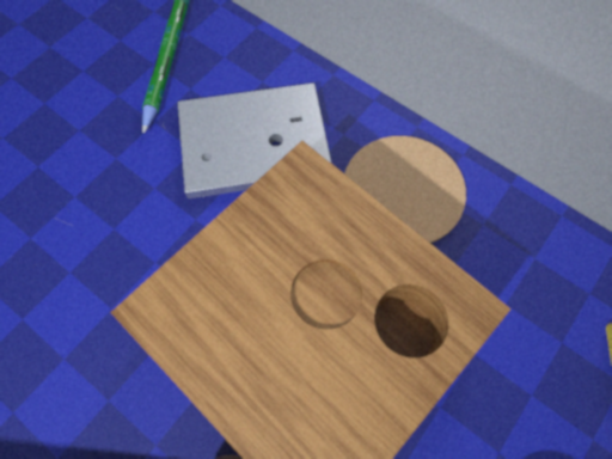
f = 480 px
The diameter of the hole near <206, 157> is 0.8 cm.
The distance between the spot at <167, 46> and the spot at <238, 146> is 11.6 cm.
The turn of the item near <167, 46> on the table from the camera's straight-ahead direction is 7°.
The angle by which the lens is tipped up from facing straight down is 22°.
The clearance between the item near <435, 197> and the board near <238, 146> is 0.9 cm.
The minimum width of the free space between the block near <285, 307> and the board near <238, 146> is 0.6 cm.
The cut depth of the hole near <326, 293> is 0.5 cm.
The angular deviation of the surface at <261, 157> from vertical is 90°.
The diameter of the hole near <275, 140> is 1.2 cm.
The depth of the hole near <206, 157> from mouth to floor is 0.4 cm.
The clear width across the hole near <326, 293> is 4.0 cm.
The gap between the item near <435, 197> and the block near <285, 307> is 0.5 cm.
